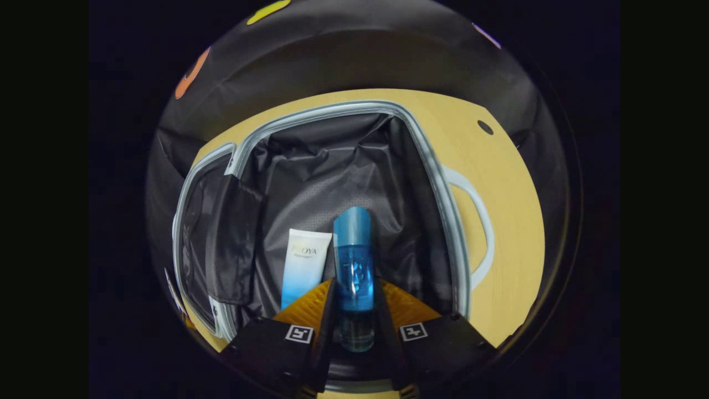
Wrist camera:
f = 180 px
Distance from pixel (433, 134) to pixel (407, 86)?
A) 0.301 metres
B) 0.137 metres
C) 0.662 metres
A
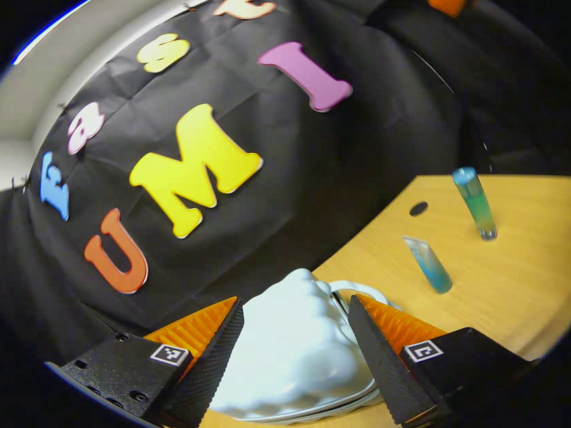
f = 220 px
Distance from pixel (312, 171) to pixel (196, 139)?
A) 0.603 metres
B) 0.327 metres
B
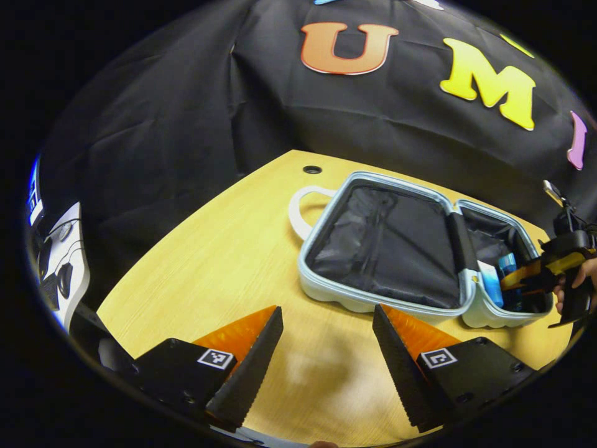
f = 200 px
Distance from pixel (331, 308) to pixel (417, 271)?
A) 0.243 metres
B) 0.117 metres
B
